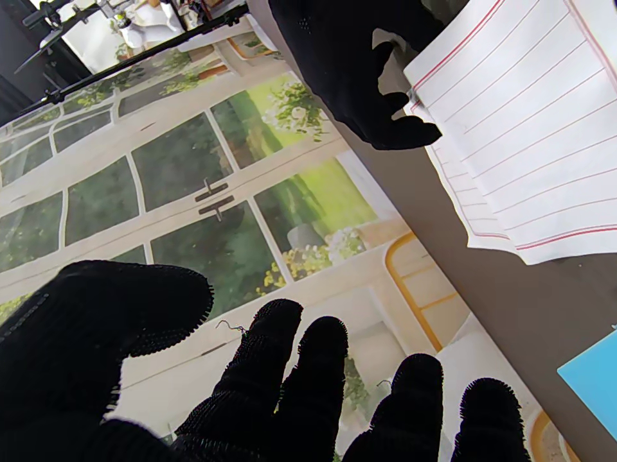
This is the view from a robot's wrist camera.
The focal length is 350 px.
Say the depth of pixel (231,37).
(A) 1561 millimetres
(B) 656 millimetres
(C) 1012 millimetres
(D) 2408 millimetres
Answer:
C
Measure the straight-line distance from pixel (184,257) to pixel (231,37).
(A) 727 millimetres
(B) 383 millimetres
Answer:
A
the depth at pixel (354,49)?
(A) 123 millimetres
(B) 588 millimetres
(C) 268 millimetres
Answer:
C
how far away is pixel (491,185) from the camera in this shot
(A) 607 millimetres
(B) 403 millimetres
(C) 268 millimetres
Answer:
C
